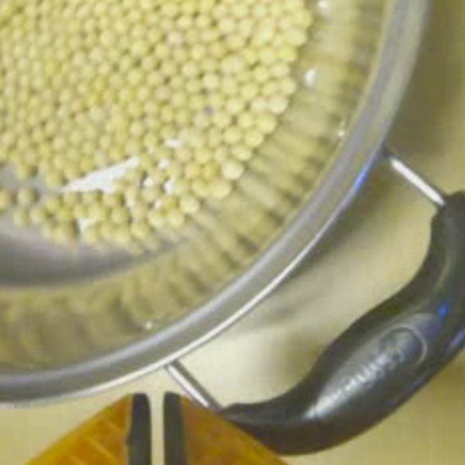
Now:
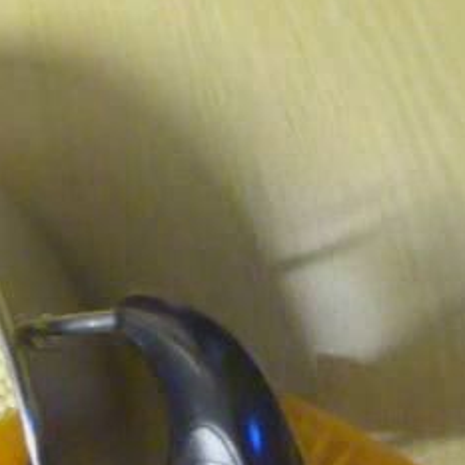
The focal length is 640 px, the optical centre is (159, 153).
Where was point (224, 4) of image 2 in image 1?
out of view
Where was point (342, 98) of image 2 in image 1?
out of view
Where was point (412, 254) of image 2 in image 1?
out of view
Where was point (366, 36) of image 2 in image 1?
out of view
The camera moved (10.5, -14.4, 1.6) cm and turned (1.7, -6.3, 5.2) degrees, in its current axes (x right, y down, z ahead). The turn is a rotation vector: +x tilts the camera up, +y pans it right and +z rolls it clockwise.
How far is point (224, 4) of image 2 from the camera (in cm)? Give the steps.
In image 1: out of view, so can't triangulate
Depth ≈ 19.7 cm
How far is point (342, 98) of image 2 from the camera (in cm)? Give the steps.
In image 1: out of view, so can't triangulate
Depth ≈ 17.4 cm
